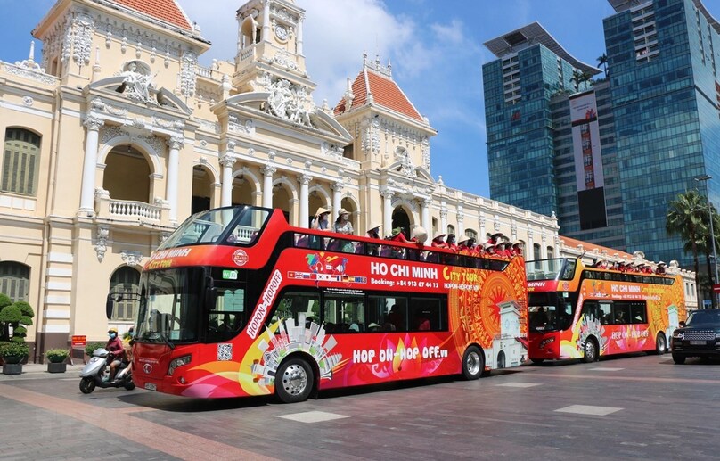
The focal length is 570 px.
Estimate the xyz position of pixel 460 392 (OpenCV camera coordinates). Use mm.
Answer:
(2353, 3807, 13273)

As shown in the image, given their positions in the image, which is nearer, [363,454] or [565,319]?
[363,454]

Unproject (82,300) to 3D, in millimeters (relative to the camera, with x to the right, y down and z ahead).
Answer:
(-11283, 2862, 22984)

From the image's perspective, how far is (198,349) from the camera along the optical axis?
34.3 feet

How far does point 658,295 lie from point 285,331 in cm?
2109

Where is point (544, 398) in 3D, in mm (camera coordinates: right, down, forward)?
(3862, 3516, 11867)

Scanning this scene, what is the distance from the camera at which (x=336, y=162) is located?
34500 millimetres

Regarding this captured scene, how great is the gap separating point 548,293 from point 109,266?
17.9 m

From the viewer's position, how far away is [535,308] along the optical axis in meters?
21.3

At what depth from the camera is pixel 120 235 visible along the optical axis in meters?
24.6

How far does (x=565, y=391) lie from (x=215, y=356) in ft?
25.9

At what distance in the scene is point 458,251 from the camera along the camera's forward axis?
16.2 metres

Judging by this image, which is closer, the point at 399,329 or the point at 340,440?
the point at 340,440

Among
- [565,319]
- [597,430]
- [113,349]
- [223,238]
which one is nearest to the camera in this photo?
[597,430]

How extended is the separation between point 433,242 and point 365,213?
20412mm

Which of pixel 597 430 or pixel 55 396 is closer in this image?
pixel 597 430

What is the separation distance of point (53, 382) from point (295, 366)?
8784 mm

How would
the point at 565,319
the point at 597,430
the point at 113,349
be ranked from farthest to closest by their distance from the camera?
the point at 565,319 > the point at 113,349 > the point at 597,430

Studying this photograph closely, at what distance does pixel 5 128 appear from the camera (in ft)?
76.2

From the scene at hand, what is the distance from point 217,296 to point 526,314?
1109 centimetres

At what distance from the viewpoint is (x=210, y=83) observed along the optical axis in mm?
32094

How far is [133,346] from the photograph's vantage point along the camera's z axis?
1174cm

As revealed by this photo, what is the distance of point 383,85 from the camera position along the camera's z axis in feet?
139
